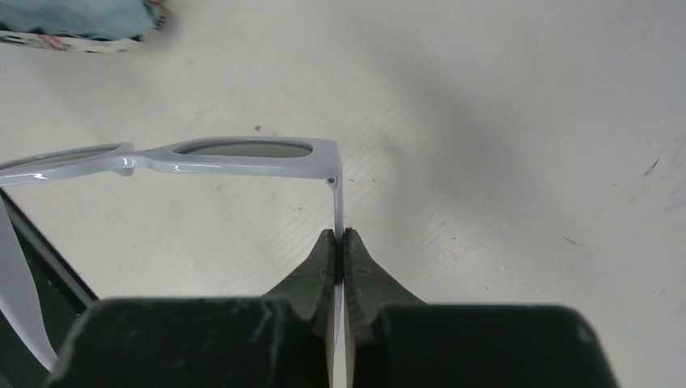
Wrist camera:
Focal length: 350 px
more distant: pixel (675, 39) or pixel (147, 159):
pixel (675, 39)
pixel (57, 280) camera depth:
345mm
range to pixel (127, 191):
308mm
